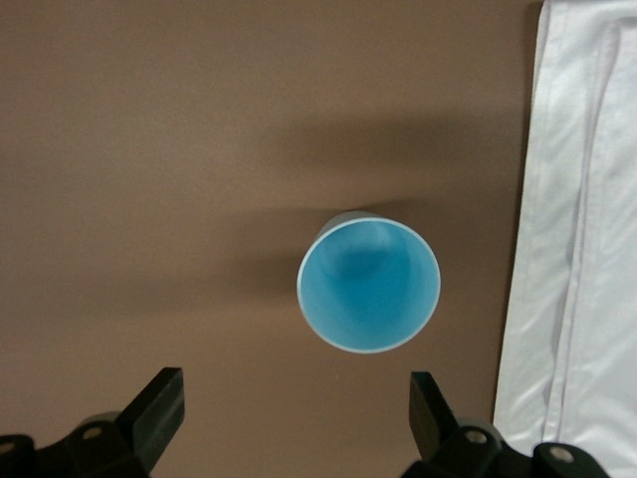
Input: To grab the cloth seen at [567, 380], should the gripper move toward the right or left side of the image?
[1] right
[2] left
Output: 1
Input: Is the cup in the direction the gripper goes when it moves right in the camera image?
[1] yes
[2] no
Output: 1
